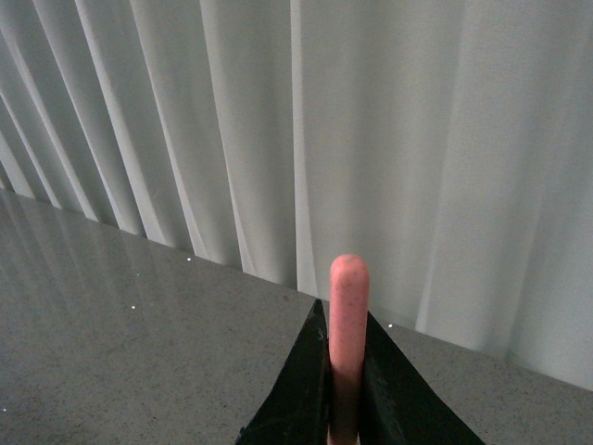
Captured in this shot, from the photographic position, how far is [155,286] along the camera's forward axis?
66.2 cm

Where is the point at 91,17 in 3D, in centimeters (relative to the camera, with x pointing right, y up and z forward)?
(-31.2, 31.9, 55.4)

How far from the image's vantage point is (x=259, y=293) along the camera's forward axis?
2.033ft

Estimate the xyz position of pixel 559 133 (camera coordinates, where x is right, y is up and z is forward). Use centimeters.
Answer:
(25.2, 9.0, 35.1)

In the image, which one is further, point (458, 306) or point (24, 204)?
point (24, 204)

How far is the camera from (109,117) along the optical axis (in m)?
0.697

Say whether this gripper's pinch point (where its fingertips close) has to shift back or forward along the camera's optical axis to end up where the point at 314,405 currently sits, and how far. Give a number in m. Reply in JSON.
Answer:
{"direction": "back", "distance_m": 0.037}

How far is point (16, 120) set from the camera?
850mm

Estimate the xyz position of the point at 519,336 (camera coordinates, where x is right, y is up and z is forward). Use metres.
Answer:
(0.285, -0.139, 0.468)

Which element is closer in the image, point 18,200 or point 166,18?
point 166,18

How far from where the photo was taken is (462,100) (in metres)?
0.350

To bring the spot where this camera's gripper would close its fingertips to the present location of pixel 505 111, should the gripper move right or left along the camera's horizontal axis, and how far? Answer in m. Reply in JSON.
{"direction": "right", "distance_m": 0.187}

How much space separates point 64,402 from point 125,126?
43.4 centimetres

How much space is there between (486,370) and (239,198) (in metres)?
0.408

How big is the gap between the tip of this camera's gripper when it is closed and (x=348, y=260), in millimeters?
30

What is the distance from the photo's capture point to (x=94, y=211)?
2.960 feet

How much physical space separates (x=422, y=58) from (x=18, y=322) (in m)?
0.718

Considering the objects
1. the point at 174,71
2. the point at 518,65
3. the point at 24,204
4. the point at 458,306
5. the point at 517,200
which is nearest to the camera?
the point at 518,65

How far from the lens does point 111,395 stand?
1.515 ft

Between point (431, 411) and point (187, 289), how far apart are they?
0.623 meters

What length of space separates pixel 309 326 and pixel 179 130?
1.824ft

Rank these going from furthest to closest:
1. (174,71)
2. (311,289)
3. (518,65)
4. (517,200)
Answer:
(311,289) → (174,71) → (517,200) → (518,65)

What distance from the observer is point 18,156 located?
3.163ft

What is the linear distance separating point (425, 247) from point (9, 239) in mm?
952

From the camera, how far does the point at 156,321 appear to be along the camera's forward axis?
22.70 inches

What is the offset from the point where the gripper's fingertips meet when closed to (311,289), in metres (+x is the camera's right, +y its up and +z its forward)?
(0.016, -0.079, 0.503)

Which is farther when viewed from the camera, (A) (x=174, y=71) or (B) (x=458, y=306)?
(A) (x=174, y=71)
